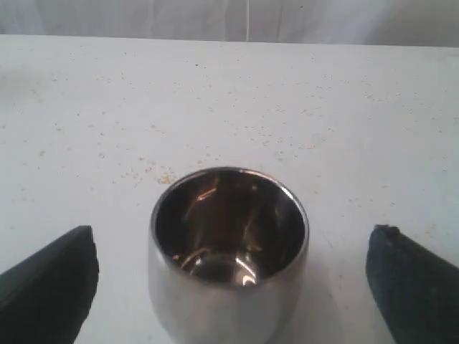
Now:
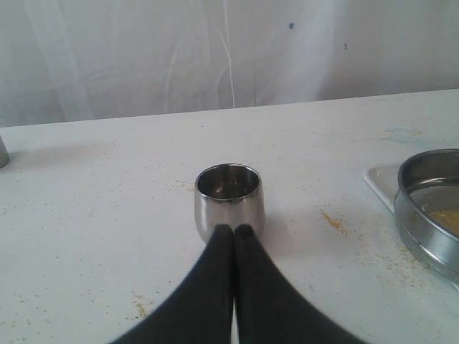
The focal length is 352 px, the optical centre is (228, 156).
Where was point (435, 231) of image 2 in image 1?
out of view
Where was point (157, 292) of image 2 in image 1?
out of view
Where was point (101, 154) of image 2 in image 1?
[32, 92]
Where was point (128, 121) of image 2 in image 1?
[90, 43]
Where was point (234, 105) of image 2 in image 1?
[247, 38]
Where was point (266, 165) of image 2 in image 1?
[293, 146]
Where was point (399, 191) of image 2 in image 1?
out of view
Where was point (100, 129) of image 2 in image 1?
[44, 50]
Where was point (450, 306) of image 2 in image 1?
out of view
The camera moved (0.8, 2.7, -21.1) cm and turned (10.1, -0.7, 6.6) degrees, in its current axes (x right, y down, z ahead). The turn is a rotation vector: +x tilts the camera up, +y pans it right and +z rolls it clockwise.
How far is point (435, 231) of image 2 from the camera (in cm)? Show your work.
Same point in image 1: out of view, so can't triangulate
Estimated depth ≈ 31.0 cm
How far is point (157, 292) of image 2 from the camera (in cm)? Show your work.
Same point in image 1: out of view, so can't triangulate
Estimated depth ≈ 32.7 cm
